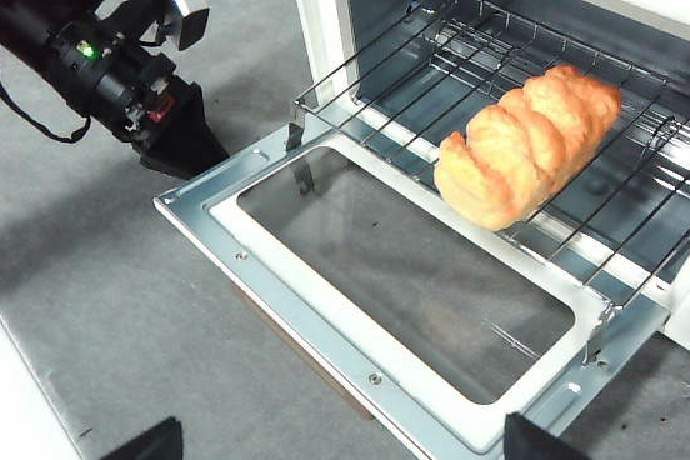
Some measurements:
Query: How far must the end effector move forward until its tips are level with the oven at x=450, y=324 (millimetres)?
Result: 238 mm
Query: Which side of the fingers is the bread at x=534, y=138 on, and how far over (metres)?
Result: 0.098 m to the right
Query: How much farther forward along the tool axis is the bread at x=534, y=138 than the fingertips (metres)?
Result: 0.197 m
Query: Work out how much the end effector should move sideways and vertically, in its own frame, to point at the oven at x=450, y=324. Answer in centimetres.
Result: 7.1 cm to the right, then 7.9 cm down
